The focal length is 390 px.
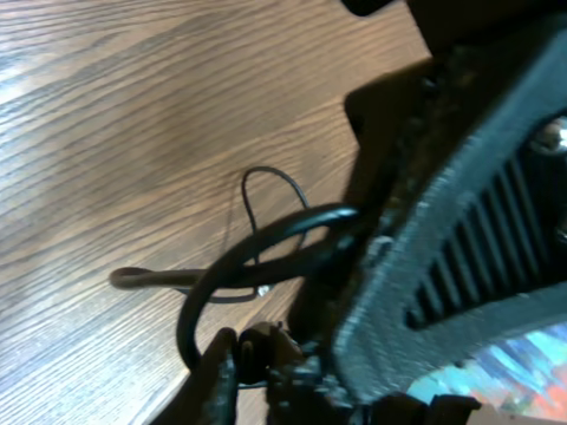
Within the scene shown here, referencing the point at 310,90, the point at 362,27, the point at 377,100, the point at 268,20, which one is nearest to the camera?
the point at 377,100

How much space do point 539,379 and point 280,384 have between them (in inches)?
47.18

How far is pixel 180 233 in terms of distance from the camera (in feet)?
1.09

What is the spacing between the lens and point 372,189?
0.08m

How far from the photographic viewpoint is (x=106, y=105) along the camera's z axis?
0.28 metres

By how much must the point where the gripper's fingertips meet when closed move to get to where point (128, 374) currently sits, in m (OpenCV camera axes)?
(-0.120, 0.100, 0.211)

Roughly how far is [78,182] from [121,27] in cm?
12.4

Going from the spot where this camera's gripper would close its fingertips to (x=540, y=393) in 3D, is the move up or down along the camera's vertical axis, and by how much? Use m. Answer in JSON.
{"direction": "down", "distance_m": 0.427}

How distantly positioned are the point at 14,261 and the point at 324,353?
262mm

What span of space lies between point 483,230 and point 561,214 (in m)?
0.02

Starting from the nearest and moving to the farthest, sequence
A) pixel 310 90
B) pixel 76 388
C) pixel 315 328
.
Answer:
pixel 315 328 < pixel 76 388 < pixel 310 90

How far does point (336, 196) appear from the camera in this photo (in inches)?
18.94

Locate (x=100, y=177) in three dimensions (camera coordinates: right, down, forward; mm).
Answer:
(-139, -27, 283)

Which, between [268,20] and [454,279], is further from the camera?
[268,20]

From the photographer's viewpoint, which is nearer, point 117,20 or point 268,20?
point 117,20

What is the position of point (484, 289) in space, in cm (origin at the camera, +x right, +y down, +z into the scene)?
(3.9, 1.5, 7.8)

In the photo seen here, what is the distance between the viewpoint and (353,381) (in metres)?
0.06

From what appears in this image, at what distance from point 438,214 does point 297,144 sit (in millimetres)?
368

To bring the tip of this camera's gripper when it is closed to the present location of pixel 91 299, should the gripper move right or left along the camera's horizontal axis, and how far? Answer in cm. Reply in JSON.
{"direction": "left", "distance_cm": 13.9}

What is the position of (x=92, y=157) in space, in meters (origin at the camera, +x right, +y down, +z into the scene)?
(-0.143, -0.041, 0.278)

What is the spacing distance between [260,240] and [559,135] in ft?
0.20

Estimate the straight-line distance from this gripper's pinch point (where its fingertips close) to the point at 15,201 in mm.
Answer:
232

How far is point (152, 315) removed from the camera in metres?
0.32

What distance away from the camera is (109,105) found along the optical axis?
28.4 centimetres

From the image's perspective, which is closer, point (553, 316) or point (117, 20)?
point (553, 316)

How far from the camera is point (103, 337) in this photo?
0.29 metres

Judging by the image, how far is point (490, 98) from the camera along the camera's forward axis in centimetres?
7.3
